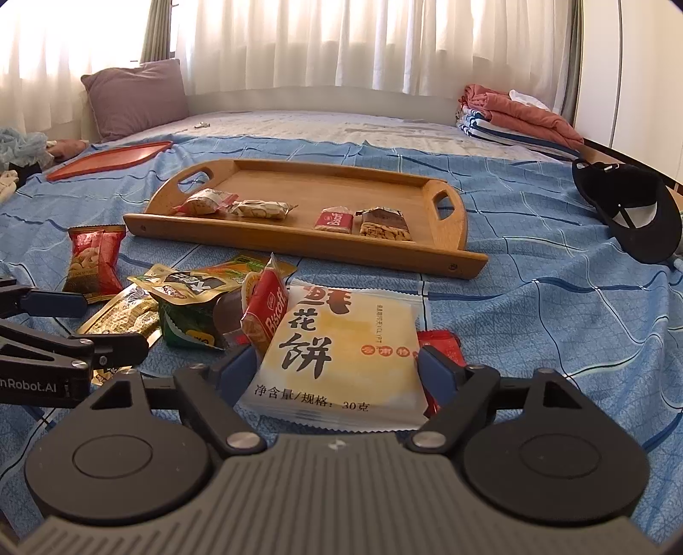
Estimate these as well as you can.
> Farther one, the purple pillow located at column 132, row 96 or the white-yellow flower-cake packet located at column 342, row 354?
the purple pillow
> Quick check: how far is the wooden tray located at column 299, row 248 from the red nut packet located at column 92, row 265 in cm? Round it.
That's roughly 18 cm.
> Which is the more faraway one, pixel column 362, row 488 or the wooden tray located at column 299, row 248?
That would be the wooden tray located at column 299, row 248.
> Straight-line distance, the purple pillow located at column 132, row 96 to the smaller gold packet located at column 192, row 282 in cm? Round it.
Roughly 152 cm in a straight line.
> Given the red nut packet located at column 92, row 265 and the red Biscoff packet located at column 267, row 316, return the one farther from the camera.
I'd go with the red nut packet.
> What distance is the smaller gold packet located at column 192, row 282 from the camera at in cm? Round it.
I'd say 20 cm.
> I want to know how far pixel column 506, row 35 is from the camera. Use cm. Round it.
113 cm.
> Is it the case that pixel column 256, row 337 is closer to the camera than pixel column 379, row 83?
Yes.
